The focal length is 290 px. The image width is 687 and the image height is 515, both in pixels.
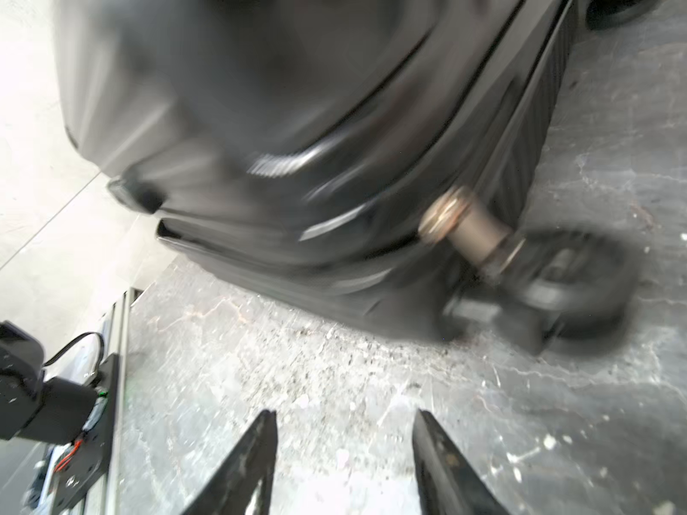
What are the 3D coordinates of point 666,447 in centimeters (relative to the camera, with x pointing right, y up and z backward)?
(12.9, -7.1, -11.1)

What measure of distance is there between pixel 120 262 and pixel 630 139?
0.789m

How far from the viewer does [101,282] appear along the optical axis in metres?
0.607

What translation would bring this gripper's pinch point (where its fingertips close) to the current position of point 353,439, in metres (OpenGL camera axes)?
(0.003, -0.057, -0.088)

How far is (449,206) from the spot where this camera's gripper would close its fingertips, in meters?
0.077

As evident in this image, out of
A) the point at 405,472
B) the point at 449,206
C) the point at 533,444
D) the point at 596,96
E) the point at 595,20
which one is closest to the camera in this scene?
the point at 449,206

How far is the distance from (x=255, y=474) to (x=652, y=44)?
0.376 metres

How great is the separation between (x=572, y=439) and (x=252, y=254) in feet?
0.570

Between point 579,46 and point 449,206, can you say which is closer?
point 449,206

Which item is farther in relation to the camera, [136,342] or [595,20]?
[136,342]

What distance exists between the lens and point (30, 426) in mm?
327

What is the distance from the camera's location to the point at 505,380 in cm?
15.5

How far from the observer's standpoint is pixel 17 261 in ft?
1.750

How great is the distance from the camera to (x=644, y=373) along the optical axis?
12.6 cm

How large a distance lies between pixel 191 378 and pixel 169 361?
0.228 feet

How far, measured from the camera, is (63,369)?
0.549m

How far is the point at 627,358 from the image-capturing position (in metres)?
0.132

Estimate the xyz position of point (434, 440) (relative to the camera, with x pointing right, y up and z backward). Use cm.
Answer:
(2.4, -4.6, -7.6)

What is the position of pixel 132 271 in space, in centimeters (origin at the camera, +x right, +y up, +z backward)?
(-45.1, -2.9, -63.1)

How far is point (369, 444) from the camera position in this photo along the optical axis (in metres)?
0.176

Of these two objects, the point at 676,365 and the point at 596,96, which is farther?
the point at 596,96

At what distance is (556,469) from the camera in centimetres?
12.5

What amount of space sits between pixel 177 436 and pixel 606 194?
397 millimetres

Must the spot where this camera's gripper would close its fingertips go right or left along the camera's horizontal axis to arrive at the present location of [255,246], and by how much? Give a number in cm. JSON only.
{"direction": "left", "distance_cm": 4.6}

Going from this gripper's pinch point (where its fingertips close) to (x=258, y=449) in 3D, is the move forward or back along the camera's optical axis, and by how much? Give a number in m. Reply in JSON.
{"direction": "back", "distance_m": 0.018}

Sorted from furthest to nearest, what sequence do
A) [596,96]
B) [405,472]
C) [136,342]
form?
[136,342] > [596,96] > [405,472]
